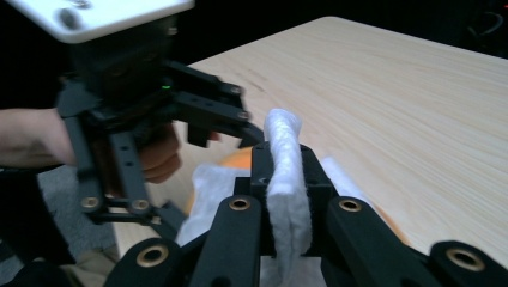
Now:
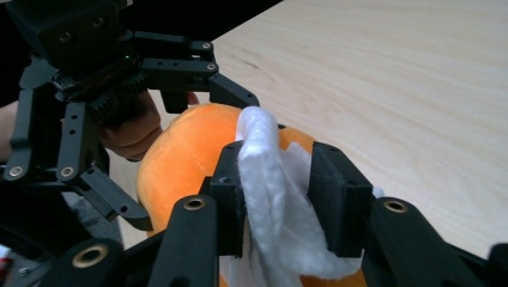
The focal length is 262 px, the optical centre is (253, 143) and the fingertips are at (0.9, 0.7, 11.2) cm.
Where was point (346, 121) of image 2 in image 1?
[347, 157]
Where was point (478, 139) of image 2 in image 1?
[461, 192]
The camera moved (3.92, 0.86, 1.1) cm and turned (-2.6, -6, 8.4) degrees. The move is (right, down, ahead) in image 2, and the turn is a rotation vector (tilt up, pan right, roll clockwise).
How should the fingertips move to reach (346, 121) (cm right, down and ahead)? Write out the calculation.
Same point in image 1: (347, 157)
Lens distortion: small
Without the rotation = (347, 157) rotated by (2.6, 6, -8.4) degrees = (379, 129)
Shift in x = 379 - 346 = 33 px
Pixels from centre = 379 - 253 = 126 px
Depth = (focal length * move right - pixels from centre * move ahead) / shift = (262 * 3.92 - 126 * 1.1) / 33 = (1027.04 - 138.6) / 33 = 888.44 / 33 = 26.9 cm
Right of the camera = (x - centre x) * depth / focal length = (346 - 253) * 26.9 / 262 = 9.5 cm
Down from the camera = (y - centre y) * depth / focal length = (121 - 143) * 26.9 / 262 = -2.3 cm
From the fingertips = (right, down, depth) - fingertips = (9.5, -2.3, 26.9) - (0.9, 0.7, 11.2) = (8.6, -3.0, 15.7) cm
Would the fingertips close on that exact spot? no
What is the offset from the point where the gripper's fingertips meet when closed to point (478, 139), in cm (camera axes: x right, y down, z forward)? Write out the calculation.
Same point in image 1: (461, 192)
Lens distortion: small
Without the rotation = (461, 192) rotated by (2.6, 6, -8.4) degrees = (513, 148)
Shift in x = 513 - 478 = 35 px
Pixels from centre = 513 - 253 = 260 px
Depth = (focal length * move right - pixels from centre * move ahead) / shift = (262 * 3.92 - 260 * 1.1) / 35 = (1027.04 - 286) / 35 = 741.04 / 35 = 21.2 cm
Right of the camera ~ 18.4 cm
Down from the camera ~ -0.3 cm
From the fingertips = (right, down, depth) - fingertips = (18.4, -0.3, 21.2) - (0.9, 0.7, 11.2) = (17.5, -1.0, 10.0) cm
Would the fingertips close on that exact spot? no
